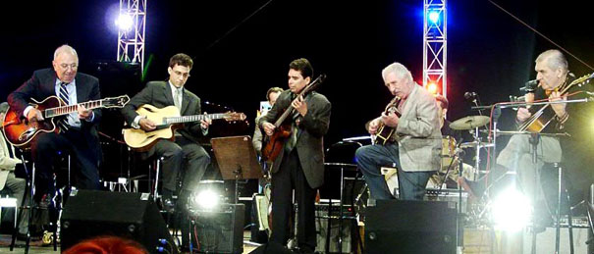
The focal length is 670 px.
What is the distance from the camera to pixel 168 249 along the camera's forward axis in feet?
13.7

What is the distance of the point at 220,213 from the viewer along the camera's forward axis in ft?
21.6

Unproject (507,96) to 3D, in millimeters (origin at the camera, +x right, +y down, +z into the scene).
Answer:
(4358, -631, 13922)

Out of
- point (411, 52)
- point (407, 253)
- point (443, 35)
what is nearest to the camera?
point (407, 253)

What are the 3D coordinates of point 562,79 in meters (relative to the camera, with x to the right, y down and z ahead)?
(2.23, -0.40, 5.66)

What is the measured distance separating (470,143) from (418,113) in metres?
2.14

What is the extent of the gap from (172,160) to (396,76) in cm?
224

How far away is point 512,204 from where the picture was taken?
5812 mm

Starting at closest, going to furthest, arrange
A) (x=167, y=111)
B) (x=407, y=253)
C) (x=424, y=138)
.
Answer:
(x=407, y=253), (x=424, y=138), (x=167, y=111)

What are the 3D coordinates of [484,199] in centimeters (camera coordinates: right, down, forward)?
(202, 78, 725)

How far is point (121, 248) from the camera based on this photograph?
1.44 metres

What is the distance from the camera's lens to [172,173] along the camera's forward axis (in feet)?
20.9

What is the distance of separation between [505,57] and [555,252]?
898 centimetres

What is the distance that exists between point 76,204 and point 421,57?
38.0 ft

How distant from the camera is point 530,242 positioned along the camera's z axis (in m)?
5.79

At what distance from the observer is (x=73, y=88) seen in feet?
20.4

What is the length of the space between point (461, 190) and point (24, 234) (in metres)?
5.09

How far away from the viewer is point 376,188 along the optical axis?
5773 millimetres

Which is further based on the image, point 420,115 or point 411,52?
point 411,52

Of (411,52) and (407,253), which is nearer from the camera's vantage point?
(407,253)

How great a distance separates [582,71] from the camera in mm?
12727

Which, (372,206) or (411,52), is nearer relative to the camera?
(372,206)

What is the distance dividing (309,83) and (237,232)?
66.6 inches
